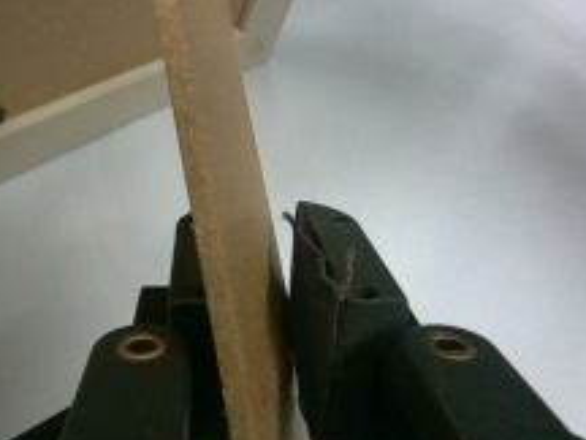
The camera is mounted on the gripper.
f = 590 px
From this vantage point, how far off is point column 112, row 300 (cm)?
Approximately 17.4 cm.

How much extra distance from the camera does point column 497, row 297 have compared with point column 364, row 365 (cm)?
Approximately 15.0 cm.

Does the thin board located at column 210, row 115 appear closer to the camera than point column 486, row 120 in this picture? (yes/no)
Yes.

From where the camera stands, is point column 180, row 191 or point column 389, row 278 closer?
Point column 389, row 278.

Distance from camera to point column 283, row 392: does it exceed 4 cm? (yes/no)
Yes.

